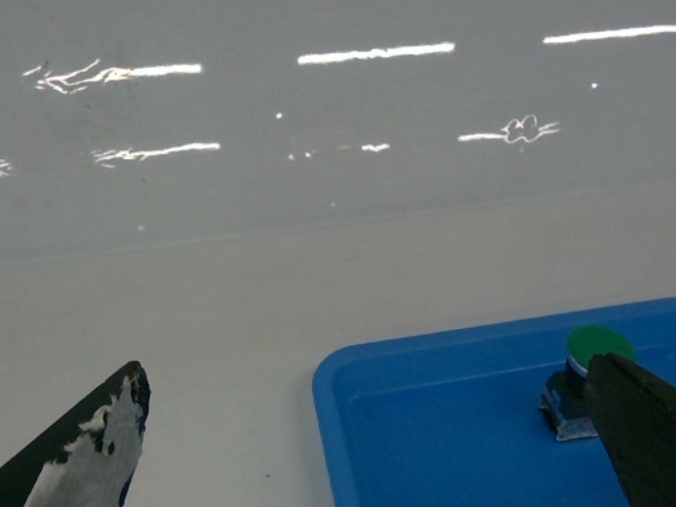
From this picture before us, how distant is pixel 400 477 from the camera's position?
330 millimetres

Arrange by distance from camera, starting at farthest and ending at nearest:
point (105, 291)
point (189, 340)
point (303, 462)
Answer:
1. point (105, 291)
2. point (189, 340)
3. point (303, 462)

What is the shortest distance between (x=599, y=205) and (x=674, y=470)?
1.890 feet

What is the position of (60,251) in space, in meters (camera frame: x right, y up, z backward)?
(-0.281, 0.002, -0.537)

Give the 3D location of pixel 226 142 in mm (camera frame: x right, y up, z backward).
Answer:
(-112, 111, -538)

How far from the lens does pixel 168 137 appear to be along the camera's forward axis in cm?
52.7

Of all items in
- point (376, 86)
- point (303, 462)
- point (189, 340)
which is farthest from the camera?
point (376, 86)

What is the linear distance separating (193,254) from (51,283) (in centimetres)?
13.3

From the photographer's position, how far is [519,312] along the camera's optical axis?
454mm

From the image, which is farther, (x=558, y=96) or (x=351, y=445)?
(x=558, y=96)

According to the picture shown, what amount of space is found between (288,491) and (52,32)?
1.450ft

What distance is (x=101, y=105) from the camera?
507 millimetres

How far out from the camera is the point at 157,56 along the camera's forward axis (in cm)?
50.2

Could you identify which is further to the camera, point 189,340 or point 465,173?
point 465,173

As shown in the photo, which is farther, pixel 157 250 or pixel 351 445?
pixel 157 250

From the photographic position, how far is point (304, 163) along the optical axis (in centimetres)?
55.9

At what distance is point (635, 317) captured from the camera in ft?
1.33

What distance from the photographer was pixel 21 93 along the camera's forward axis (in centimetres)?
49.0

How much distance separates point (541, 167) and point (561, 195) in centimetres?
4.0

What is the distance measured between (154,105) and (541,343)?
40.4 centimetres

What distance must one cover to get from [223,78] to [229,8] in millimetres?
63

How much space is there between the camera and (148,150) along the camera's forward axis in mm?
527

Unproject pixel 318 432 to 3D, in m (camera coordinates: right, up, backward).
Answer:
(-0.013, -0.120, -0.359)
